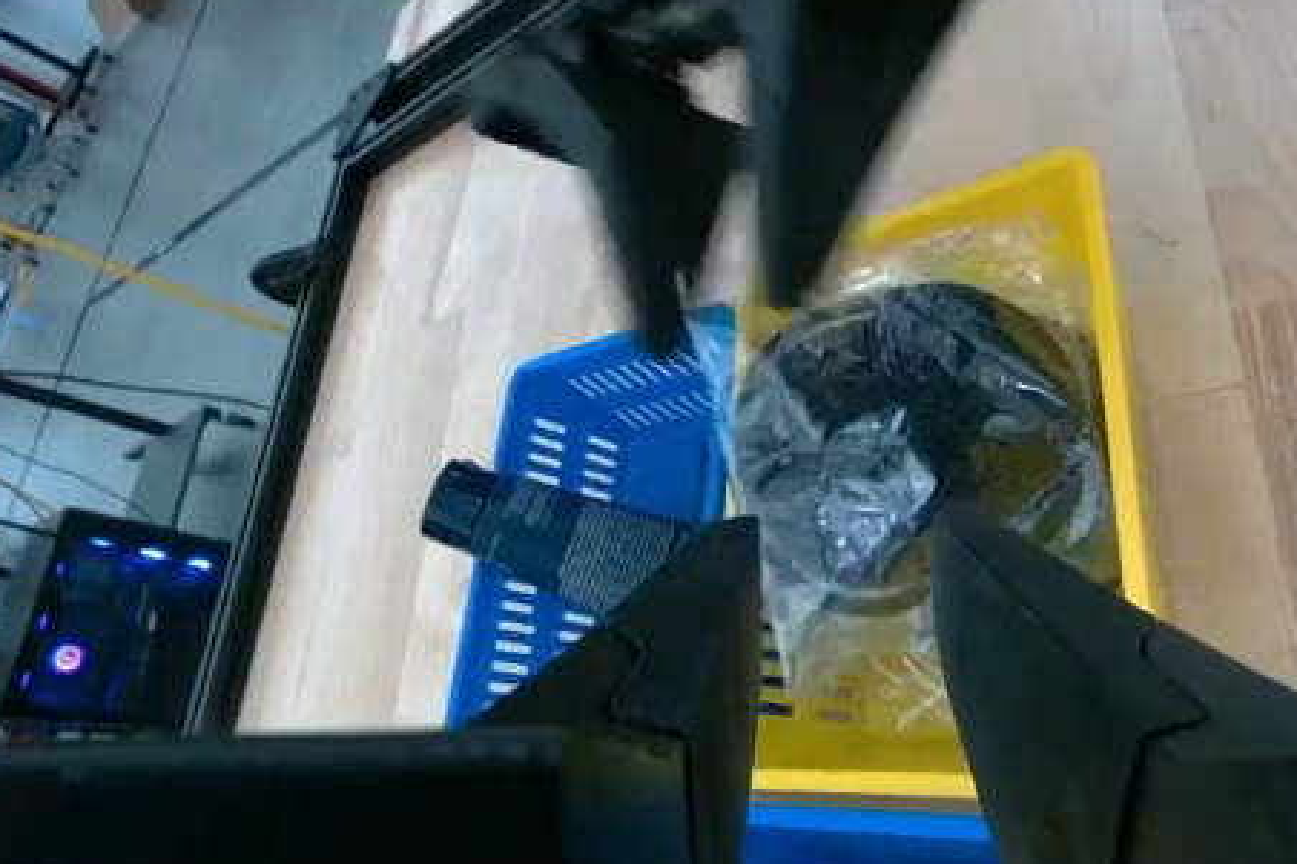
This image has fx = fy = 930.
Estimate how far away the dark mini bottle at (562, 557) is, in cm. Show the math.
Physical span ≈ 3.7 cm
Edges: (554, 597), (578, 491)
Span in the image = √((578 − 554)² + (597 − 491)²) = 109 px
Distance = focal length × physical span / span in the image = 930 × 3.7 / 109 = 31.6 cm
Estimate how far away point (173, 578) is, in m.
2.308
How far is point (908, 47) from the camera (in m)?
0.181
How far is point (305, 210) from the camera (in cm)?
312.7
